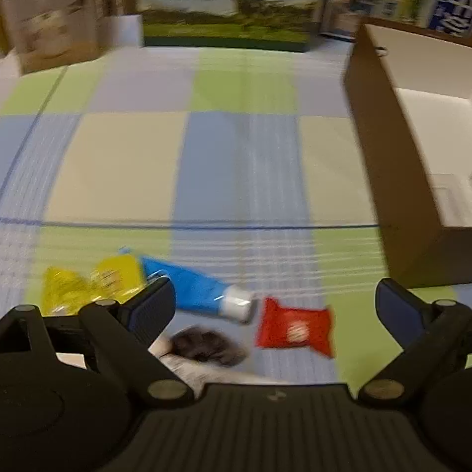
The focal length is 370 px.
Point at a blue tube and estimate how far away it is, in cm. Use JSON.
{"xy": [192, 291], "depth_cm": 31.1}
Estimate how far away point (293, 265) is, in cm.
36.0
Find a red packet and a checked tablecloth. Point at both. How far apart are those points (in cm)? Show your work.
Red packet: pixel (294, 329), depth ≈ 29.9 cm
Checked tablecloth: pixel (187, 157), depth ≈ 42.2 cm
Difference in the image plane ≈ 19.6 cm
Depth difference = 42.2 - 29.9 = 12.3 cm
Distance = sqrt(difference in the image plane^2 + depth difference^2) = sqrt(19.6^2 + 12.3^2) = 23.1 cm
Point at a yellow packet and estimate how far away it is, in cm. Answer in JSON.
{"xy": [88, 284], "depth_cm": 30.5}
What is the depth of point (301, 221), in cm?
39.2
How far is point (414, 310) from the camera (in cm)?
10.7
